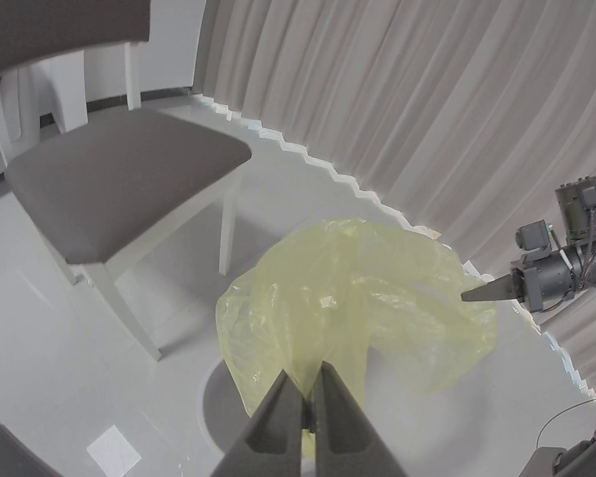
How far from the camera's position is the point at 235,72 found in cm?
149.8

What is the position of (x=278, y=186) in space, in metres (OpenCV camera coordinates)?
(-0.105, -0.275, 1.187)

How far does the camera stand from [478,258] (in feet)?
3.77

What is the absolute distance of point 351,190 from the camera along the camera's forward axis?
1.40 metres

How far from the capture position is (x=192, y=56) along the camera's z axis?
1.55m

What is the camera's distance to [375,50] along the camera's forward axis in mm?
1024

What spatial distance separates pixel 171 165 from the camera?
0.32 meters

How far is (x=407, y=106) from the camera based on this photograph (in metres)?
1.03

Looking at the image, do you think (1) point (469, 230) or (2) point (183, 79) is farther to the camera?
(2) point (183, 79)

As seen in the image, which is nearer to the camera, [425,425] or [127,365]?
[127,365]

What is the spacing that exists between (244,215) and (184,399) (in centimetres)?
70.3

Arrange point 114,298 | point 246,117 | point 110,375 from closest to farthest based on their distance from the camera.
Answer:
1. point 114,298
2. point 110,375
3. point 246,117

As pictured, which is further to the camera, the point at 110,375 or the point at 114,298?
the point at 110,375

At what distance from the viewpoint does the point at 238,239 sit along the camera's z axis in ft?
2.80

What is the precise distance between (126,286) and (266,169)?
931 millimetres

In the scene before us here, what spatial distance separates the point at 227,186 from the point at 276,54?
1.44 m

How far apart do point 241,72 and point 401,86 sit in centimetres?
117.0

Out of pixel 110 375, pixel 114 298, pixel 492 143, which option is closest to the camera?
pixel 114 298

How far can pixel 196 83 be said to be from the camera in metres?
1.76

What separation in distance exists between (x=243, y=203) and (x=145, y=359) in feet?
2.37

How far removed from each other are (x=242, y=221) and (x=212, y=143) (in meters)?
0.53

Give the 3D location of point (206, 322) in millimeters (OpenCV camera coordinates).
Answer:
(-260, 236, 600)

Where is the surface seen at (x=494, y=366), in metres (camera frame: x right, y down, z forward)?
(0.924, 0.595, 0.758)
